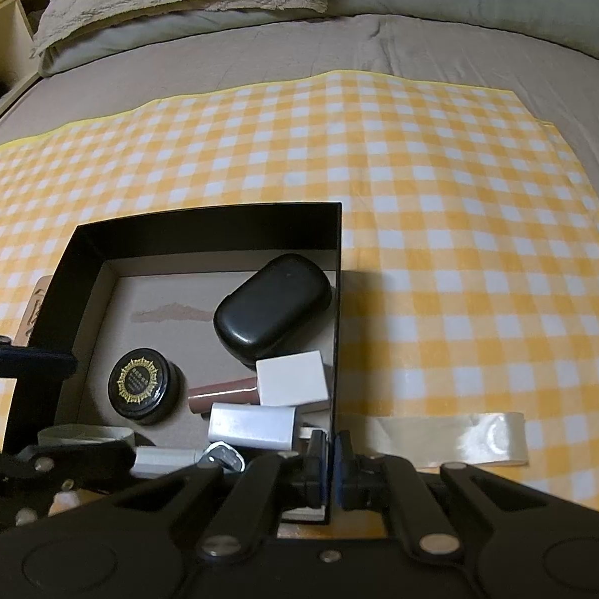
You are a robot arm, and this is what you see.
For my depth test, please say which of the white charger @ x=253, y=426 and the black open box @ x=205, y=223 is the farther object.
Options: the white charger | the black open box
the black open box
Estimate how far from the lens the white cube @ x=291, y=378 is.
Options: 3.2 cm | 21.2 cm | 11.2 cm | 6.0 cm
21.2 cm
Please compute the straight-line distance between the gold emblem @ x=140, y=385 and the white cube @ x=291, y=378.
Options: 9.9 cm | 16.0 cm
9.9 cm
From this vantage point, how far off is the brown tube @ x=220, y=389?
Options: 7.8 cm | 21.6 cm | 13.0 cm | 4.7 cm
21.6 cm
